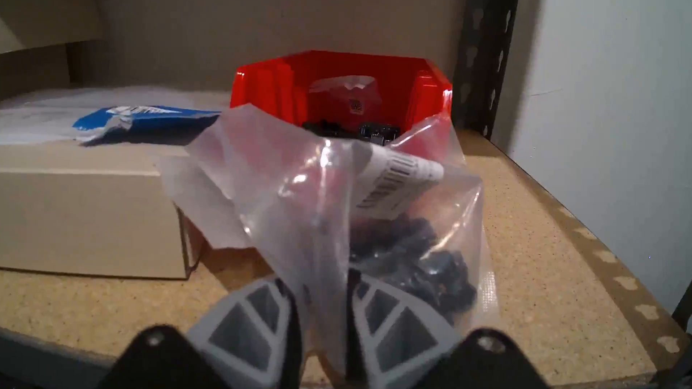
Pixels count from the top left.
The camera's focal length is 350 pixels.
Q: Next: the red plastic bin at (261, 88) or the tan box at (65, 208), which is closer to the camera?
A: the tan box
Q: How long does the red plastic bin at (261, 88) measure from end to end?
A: 103 mm
